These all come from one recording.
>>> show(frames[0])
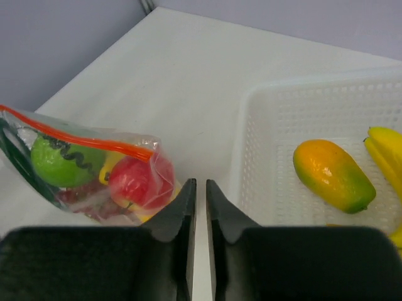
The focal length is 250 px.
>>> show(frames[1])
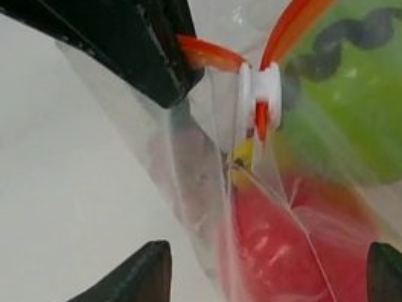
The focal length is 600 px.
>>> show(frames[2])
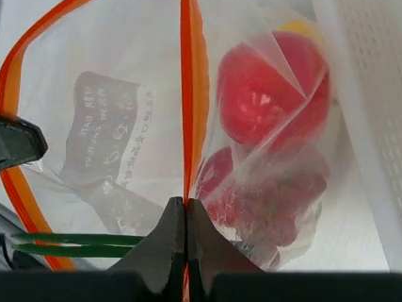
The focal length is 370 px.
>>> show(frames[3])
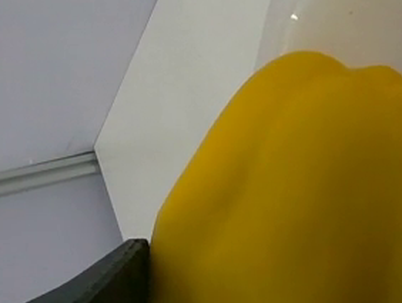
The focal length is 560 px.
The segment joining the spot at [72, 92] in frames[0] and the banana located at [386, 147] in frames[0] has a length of 70.6 cm.
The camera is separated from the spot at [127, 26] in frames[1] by 15.7 cm.
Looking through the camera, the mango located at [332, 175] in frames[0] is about 29.4 cm away.
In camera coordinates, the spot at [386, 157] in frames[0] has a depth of 30.4 cm.
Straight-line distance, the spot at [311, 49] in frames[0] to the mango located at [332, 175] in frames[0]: 32.9 cm.
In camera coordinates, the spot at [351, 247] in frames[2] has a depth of 33.2 cm.
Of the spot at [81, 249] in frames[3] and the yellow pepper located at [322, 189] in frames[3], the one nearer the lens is the yellow pepper located at [322, 189] in frames[3].
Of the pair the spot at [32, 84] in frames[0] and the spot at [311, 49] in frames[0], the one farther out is the spot at [32, 84] in frames[0].
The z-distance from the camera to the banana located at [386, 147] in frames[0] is 29.9 cm.
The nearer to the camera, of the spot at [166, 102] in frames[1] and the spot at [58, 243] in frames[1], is the spot at [166, 102] in frames[1].
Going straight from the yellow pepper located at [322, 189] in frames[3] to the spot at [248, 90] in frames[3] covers 3.0 cm.
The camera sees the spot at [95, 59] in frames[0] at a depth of 77.0 cm.
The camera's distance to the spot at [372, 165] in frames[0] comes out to 34.3 cm.
